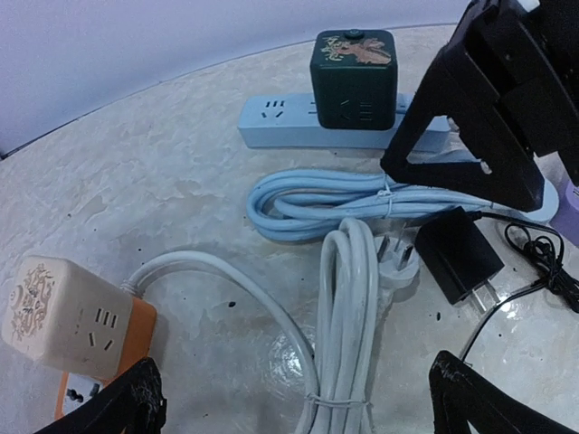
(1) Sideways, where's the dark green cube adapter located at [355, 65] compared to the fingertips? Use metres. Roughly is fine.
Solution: Right 0.04 metres
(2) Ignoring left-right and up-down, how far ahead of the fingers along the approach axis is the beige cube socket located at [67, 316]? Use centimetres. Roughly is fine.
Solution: 3 centimetres
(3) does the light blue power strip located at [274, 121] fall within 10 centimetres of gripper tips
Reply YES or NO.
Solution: NO
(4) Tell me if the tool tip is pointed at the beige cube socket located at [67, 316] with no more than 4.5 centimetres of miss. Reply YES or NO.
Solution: NO
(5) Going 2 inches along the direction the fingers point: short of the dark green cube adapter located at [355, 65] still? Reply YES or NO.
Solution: YES
